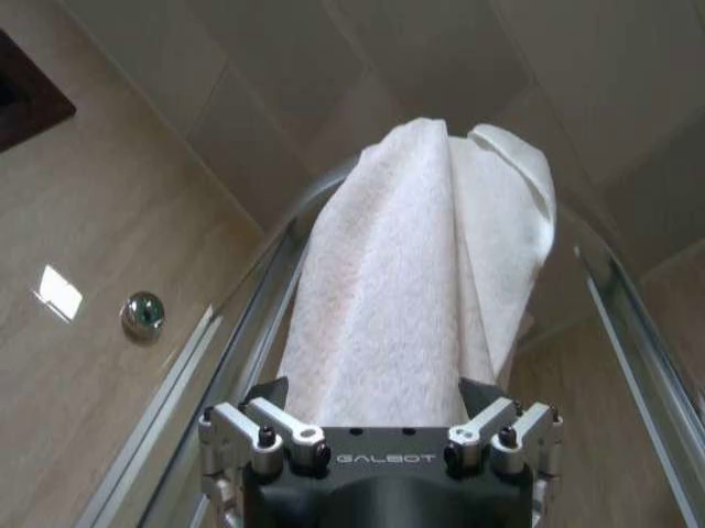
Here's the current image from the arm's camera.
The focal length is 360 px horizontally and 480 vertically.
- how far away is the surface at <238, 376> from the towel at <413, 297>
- 31.6 cm
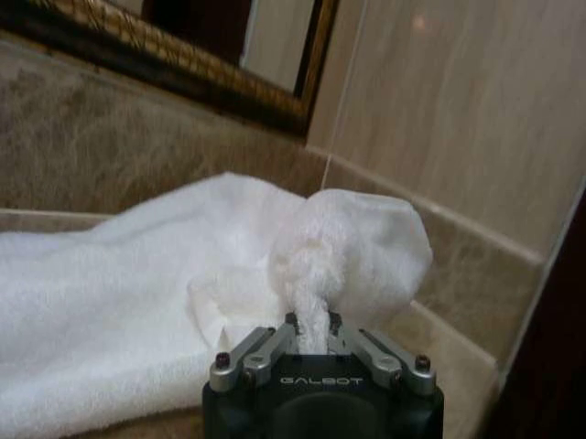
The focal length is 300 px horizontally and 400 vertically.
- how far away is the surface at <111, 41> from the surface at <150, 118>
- 6.3 cm
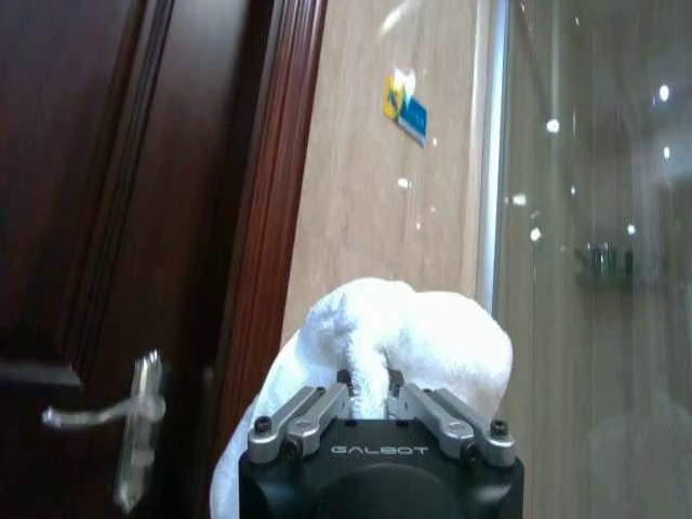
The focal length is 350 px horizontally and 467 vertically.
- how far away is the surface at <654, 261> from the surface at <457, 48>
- 51.3 cm
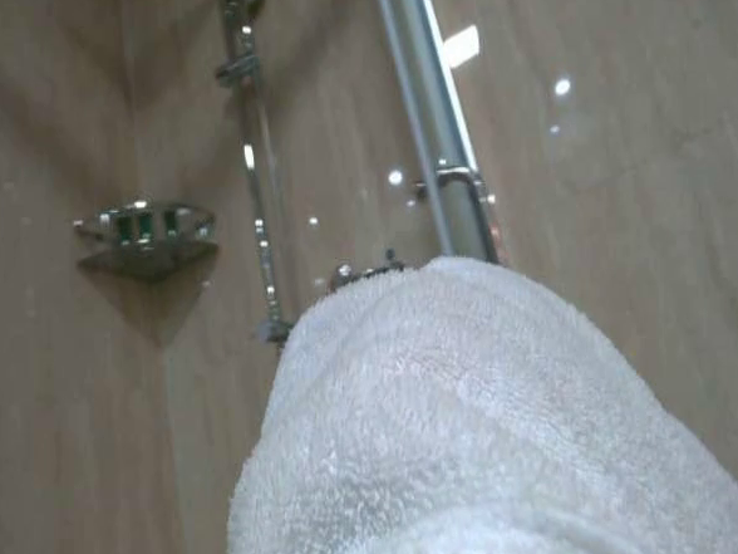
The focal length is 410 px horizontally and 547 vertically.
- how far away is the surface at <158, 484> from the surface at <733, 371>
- 119.3 cm
